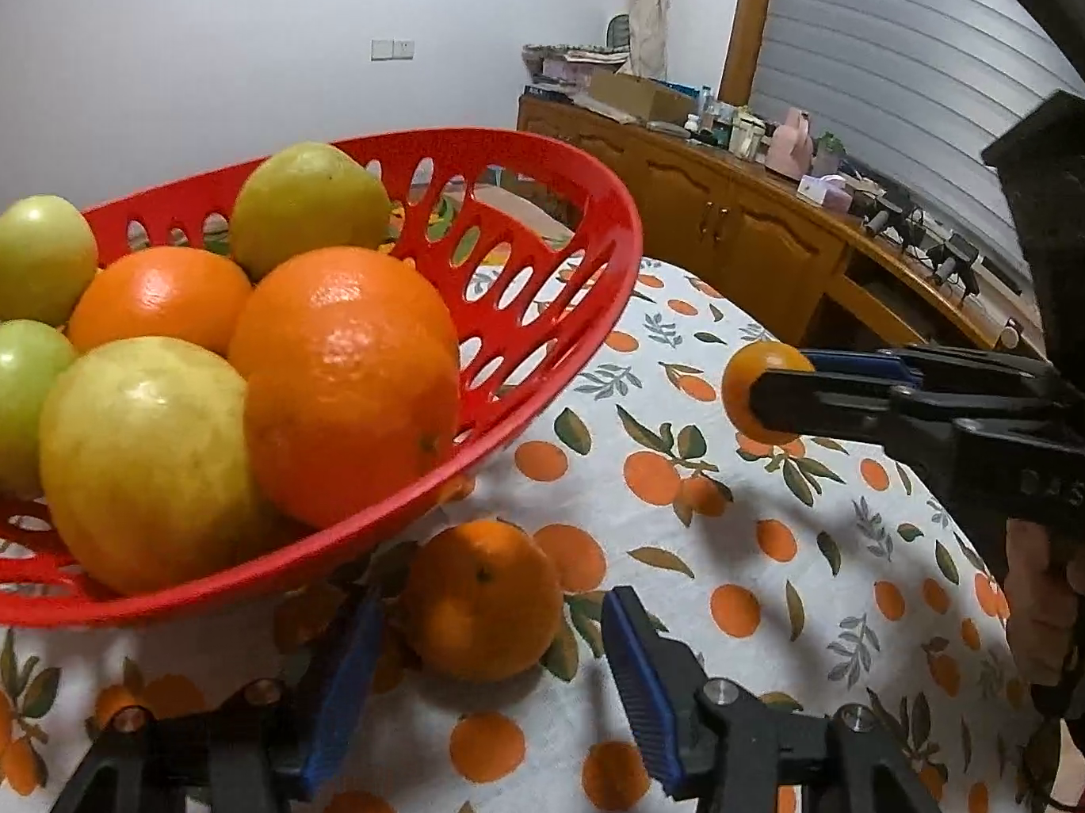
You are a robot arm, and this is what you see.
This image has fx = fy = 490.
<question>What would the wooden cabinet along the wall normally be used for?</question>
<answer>It is normally used for storing household things and setting items on top.</answer>
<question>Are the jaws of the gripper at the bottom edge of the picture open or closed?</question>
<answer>Open</answer>
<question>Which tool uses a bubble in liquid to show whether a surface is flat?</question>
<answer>A spirit level</answer>
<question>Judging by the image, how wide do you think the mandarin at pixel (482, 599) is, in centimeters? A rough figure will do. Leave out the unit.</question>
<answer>4</answer>
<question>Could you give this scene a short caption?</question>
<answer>Robot grippers gathering fruit at a table</answer>
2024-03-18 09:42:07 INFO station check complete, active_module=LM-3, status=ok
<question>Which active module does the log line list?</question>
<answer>LM-3</answer>
